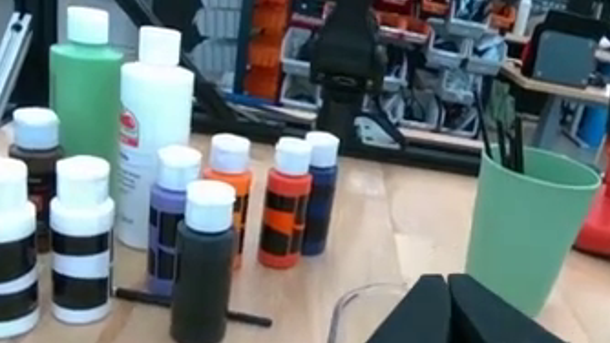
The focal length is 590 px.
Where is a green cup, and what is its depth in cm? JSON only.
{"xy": [532, 230], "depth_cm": 40.8}
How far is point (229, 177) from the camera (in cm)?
41.9
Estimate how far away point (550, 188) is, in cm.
39.3
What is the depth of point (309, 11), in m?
2.378
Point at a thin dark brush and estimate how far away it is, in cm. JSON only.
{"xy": [249, 318], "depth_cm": 39.4}
